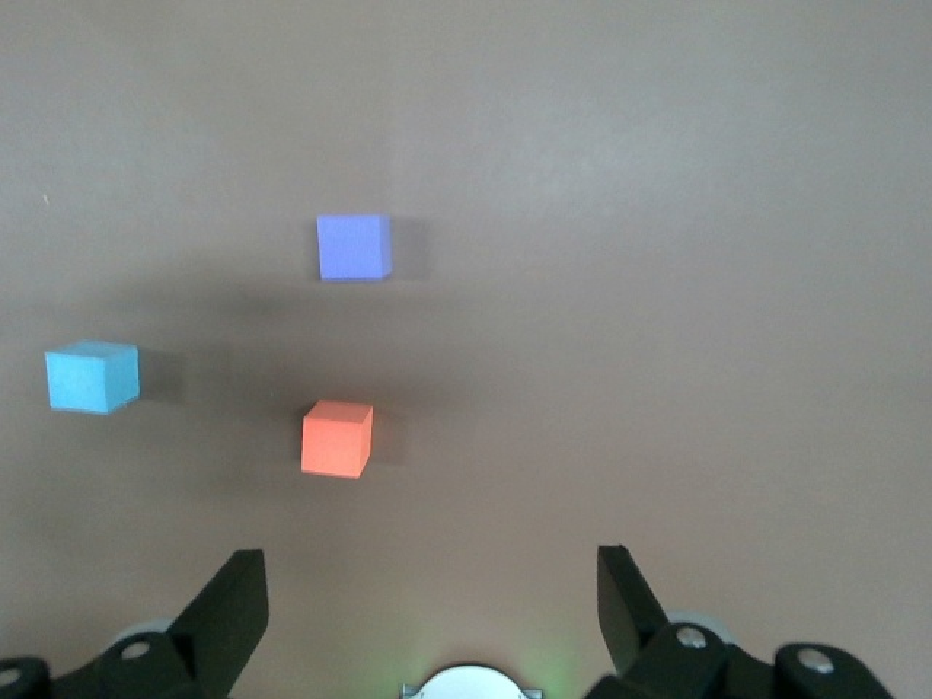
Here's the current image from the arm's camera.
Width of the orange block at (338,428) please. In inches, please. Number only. 2.7
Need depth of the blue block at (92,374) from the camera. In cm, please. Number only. 57.4
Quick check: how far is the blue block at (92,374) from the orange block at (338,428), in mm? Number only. 259
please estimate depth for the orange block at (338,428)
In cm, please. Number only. 58.2
